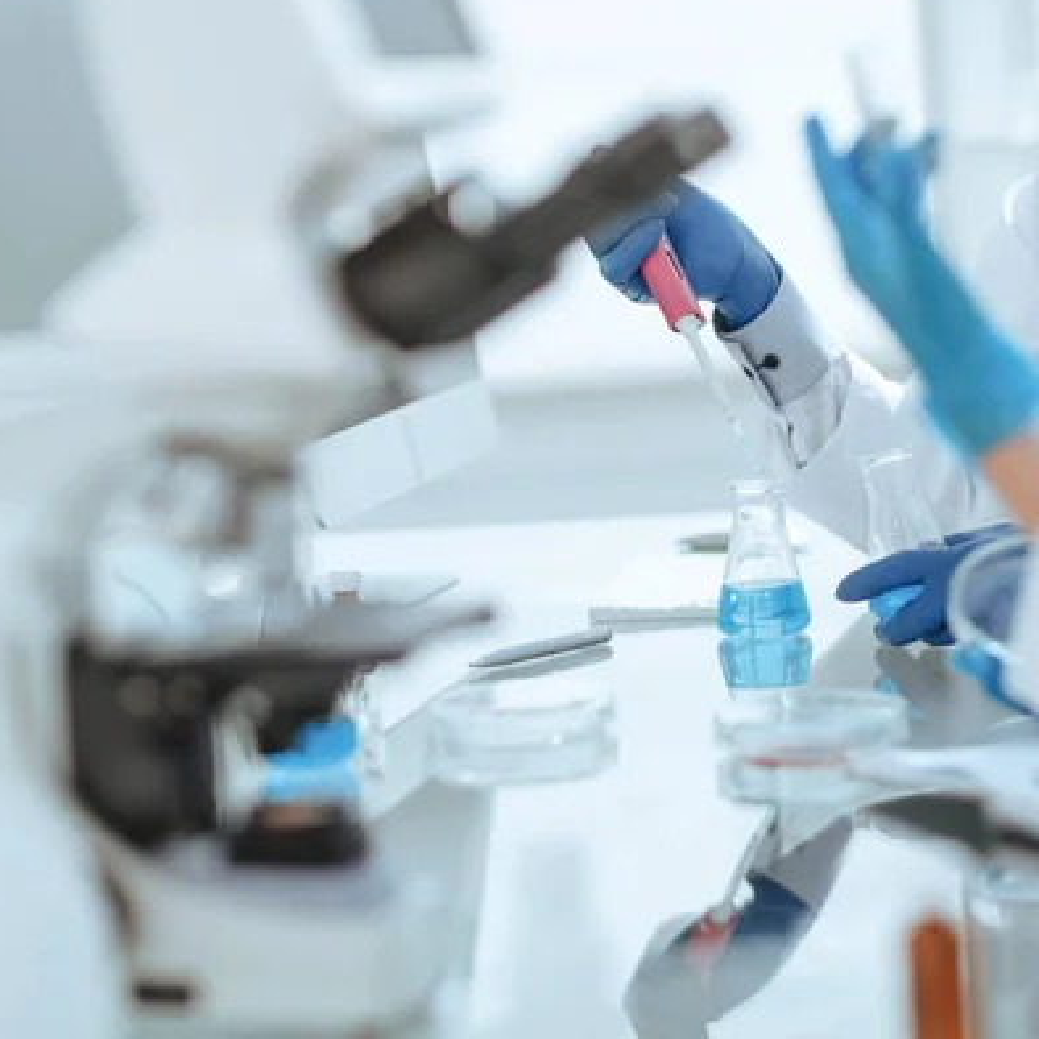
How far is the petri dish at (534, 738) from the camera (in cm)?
141.5
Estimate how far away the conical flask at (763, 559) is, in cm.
179.9
